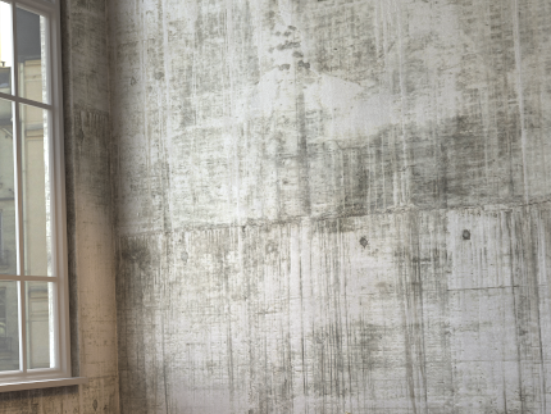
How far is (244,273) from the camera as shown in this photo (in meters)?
6.81

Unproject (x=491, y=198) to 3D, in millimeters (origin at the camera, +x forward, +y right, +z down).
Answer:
(6192, 1167, -45)

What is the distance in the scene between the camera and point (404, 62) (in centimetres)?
648

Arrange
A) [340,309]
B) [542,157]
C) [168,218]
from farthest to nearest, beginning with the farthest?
[168,218] → [340,309] → [542,157]

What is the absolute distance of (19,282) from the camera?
6.47 m

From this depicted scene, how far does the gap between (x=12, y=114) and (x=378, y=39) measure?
7.03 ft

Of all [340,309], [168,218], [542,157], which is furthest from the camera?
[168,218]

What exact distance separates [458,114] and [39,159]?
2.45 meters

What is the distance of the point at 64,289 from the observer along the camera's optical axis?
679 cm

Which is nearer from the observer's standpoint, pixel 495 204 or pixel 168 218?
pixel 495 204

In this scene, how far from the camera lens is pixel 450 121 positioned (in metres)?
6.33

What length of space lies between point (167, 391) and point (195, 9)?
237cm

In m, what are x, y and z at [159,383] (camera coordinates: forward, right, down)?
(7.01, -0.72, 1.10)

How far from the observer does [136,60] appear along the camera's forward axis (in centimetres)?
728

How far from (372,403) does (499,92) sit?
1851 mm

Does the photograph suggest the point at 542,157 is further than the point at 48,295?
No

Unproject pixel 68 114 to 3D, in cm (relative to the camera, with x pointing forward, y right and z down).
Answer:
(698, -127, -56)

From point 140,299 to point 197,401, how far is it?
0.76 meters

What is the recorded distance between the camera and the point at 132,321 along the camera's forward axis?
23.4ft

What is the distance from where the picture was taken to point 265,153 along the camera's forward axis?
268 inches

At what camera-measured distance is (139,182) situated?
7.20 m

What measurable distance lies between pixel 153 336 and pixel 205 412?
1.95 ft

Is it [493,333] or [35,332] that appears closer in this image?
[493,333]
